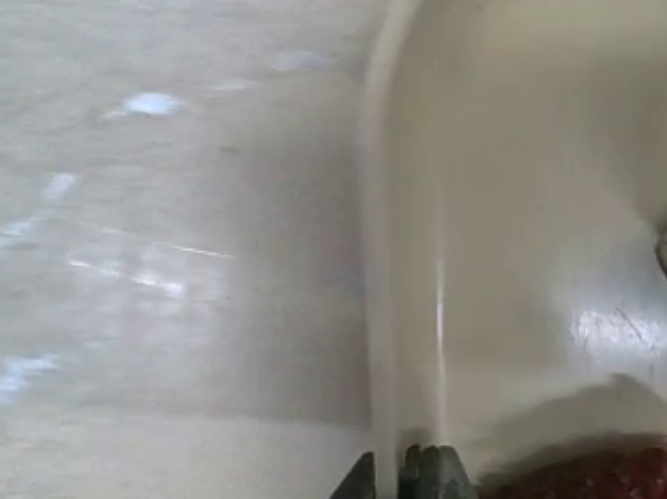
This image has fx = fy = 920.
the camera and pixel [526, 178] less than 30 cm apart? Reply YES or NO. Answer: YES
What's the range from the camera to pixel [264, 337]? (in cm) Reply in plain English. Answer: Approximately 15.3 cm.
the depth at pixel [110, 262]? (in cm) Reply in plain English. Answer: Looks like 14.9 cm.
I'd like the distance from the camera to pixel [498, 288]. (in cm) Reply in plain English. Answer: 14.5 cm or so.
